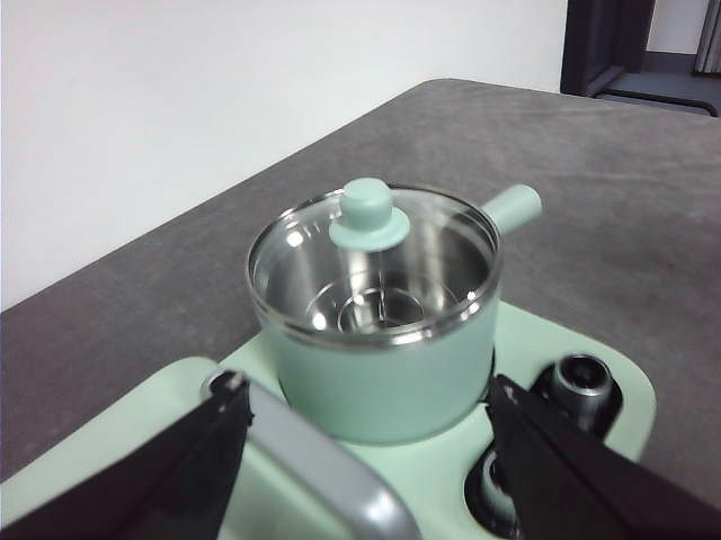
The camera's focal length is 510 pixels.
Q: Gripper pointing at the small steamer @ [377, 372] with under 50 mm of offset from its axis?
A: No
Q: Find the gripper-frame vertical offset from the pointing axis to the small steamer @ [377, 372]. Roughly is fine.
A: It's 8 cm down.
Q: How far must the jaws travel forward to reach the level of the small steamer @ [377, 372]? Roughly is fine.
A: Around 13 cm to go.
